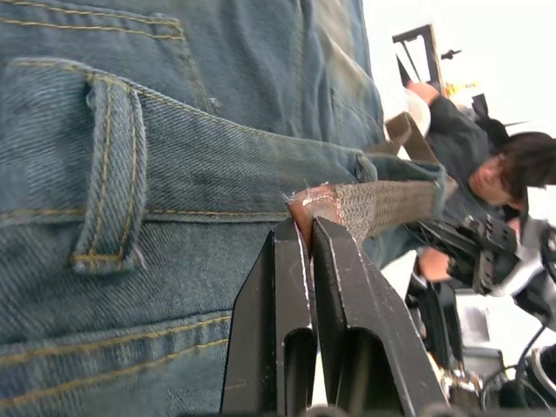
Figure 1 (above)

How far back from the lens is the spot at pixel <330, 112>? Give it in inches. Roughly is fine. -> 11 inches.
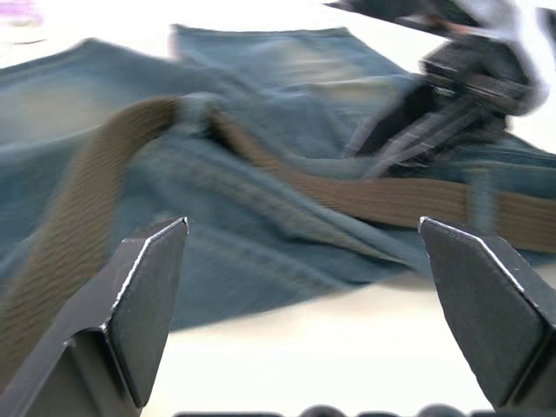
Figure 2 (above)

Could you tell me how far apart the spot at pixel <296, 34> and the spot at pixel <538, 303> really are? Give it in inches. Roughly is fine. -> 19 inches.
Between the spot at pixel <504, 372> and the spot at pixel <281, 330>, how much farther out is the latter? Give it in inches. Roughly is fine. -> 4 inches.
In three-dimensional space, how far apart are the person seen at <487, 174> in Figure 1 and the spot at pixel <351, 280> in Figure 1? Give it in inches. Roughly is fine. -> 40 inches.
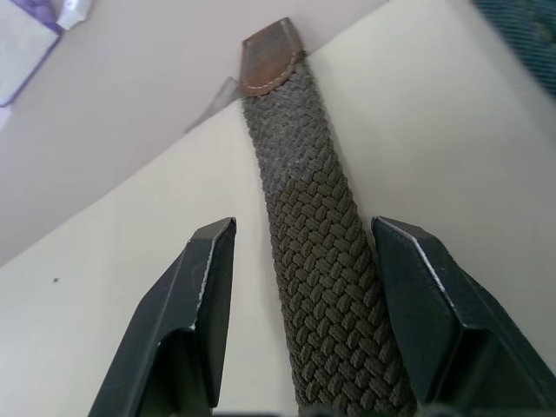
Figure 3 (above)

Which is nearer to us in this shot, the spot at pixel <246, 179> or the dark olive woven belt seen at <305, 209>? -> The dark olive woven belt seen at <305, 209>.
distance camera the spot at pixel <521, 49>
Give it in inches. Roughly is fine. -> 4 inches.
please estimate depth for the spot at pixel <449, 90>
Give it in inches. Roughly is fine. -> 4 inches.
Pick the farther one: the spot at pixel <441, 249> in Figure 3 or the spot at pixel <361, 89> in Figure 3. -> The spot at pixel <361, 89> in Figure 3.
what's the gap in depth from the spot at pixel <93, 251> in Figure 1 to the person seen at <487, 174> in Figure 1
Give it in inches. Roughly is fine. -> 32 inches.
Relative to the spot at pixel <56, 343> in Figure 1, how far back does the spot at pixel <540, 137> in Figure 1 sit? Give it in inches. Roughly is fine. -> 32 inches.
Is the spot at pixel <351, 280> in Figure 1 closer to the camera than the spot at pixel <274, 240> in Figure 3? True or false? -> True.
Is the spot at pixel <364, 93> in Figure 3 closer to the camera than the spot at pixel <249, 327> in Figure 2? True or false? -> True.
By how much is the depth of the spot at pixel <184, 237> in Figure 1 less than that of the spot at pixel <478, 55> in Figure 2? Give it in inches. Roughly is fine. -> 2 inches.
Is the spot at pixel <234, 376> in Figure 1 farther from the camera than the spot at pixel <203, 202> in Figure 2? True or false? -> False.
